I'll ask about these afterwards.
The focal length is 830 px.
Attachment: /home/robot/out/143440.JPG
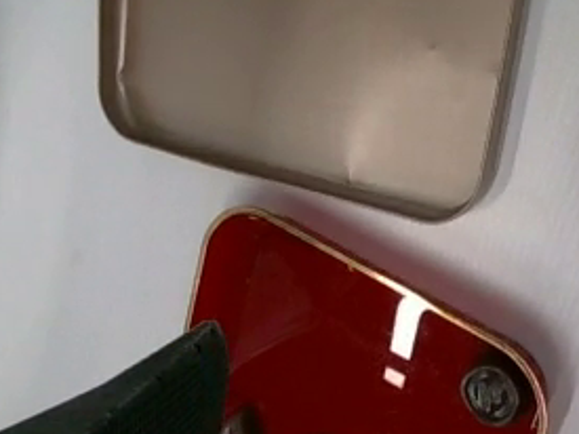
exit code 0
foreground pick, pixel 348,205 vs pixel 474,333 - pixel 474,333
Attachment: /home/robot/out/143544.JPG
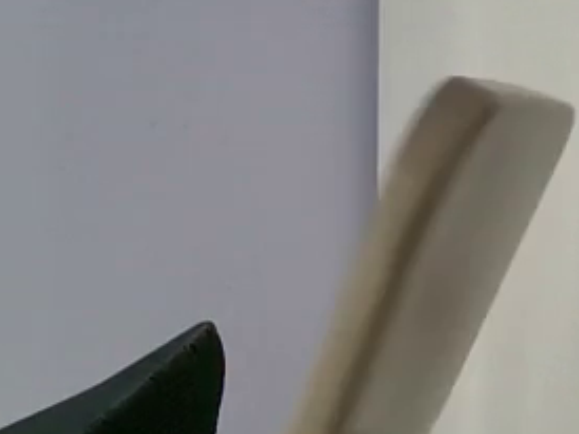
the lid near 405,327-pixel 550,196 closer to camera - the lid near 405,327
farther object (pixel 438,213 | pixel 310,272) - pixel 310,272
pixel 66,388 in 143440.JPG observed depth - 47.9 cm
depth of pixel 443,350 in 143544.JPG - 25.2 cm
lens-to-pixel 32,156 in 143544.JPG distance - 87.9 cm
